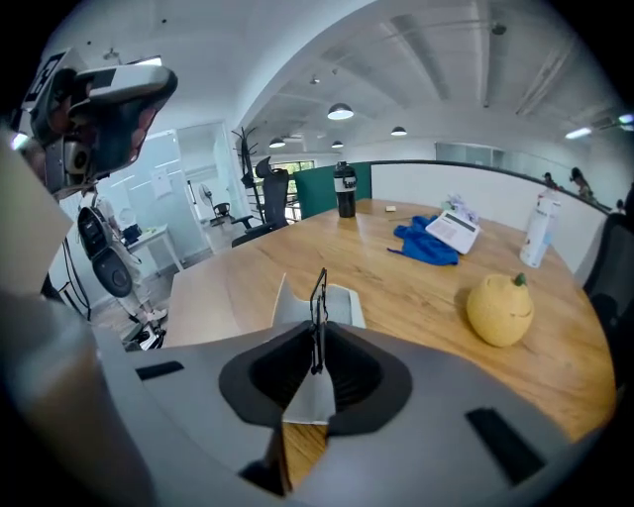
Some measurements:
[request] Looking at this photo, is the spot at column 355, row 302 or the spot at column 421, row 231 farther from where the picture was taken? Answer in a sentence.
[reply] The more distant is the spot at column 421, row 231.
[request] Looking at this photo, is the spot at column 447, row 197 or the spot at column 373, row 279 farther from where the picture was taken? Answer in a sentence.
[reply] The more distant is the spot at column 447, row 197.
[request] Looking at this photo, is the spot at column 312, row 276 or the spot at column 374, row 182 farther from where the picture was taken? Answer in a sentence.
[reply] The more distant is the spot at column 374, row 182.
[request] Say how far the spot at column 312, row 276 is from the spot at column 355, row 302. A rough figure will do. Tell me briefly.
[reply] 111 mm
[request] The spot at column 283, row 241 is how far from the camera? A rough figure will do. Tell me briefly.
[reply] 450 mm.
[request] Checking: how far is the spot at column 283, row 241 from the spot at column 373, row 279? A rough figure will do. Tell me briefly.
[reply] Roughly 295 mm.
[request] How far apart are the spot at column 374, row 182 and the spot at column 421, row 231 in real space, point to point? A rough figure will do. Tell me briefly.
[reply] ~595 mm
